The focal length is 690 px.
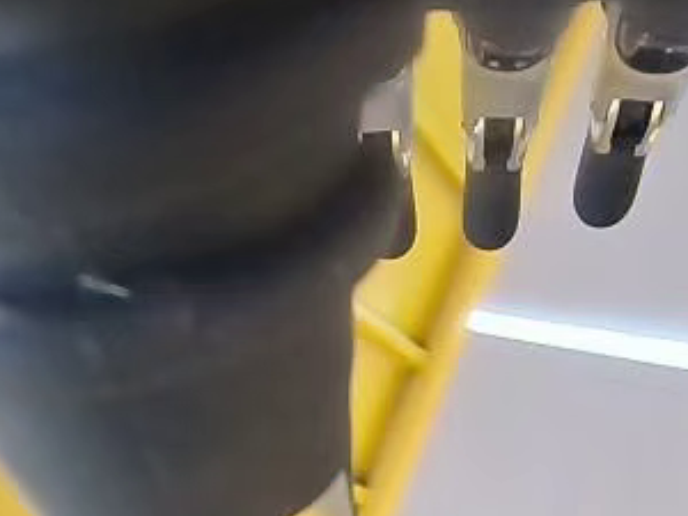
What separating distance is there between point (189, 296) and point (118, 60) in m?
0.019

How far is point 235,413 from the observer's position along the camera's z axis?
72 millimetres

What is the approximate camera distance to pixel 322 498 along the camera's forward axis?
84mm

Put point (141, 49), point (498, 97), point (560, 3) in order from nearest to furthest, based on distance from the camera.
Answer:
point (141, 49), point (560, 3), point (498, 97)

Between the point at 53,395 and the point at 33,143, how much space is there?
0.078 feet

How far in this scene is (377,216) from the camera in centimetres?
6.9

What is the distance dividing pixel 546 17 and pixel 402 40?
0.022 metres

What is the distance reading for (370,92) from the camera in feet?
0.216

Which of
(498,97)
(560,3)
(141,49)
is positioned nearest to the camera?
(141,49)

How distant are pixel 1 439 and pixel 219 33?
4.3cm

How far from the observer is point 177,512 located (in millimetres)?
78

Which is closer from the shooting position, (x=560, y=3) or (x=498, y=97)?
(x=560, y=3)

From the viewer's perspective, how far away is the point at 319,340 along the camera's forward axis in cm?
7.0

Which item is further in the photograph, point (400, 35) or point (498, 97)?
point (498, 97)

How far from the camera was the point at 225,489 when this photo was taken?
0.256 feet

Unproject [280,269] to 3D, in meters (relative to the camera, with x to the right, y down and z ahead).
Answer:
(-0.005, 0.001, 0.064)

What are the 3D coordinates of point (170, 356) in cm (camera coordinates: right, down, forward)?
(-1.5, 0.9, 6.4)

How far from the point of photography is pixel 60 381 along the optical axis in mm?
64

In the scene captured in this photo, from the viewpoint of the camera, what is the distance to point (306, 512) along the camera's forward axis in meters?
0.083

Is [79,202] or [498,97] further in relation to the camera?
[498,97]

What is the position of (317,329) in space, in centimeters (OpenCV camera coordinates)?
(-0.2, 0.7, 6.9)
